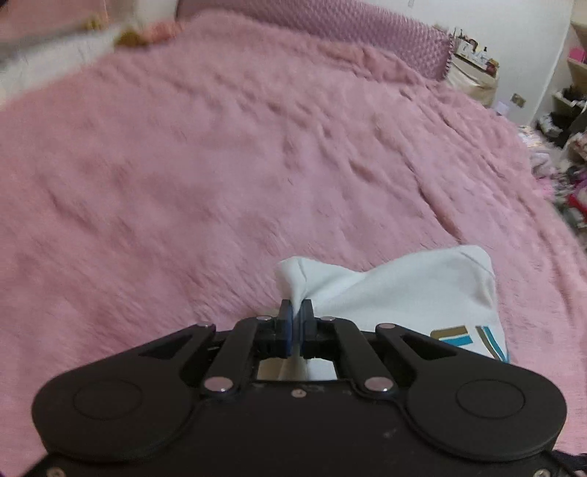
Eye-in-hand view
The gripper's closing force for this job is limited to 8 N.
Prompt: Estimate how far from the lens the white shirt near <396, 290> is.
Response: 8.3in

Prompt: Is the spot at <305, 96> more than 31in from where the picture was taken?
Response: no

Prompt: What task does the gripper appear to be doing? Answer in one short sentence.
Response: It seems to be handling a piece of white cloth on a bed, perhaps to fold or move it.

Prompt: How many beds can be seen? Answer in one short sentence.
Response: There is one bed in view.

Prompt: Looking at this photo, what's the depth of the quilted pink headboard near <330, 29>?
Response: 48.6in

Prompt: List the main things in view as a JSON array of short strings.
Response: ["black gripper", "white cloth with blue and brown stripes", "pink bedspread", "pink headboard", "bedside stand with small items on top", "wall outlet", "shelves"]

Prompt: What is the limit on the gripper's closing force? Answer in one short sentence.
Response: The closing force is limited to 8 N.

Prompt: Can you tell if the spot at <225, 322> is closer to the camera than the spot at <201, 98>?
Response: yes

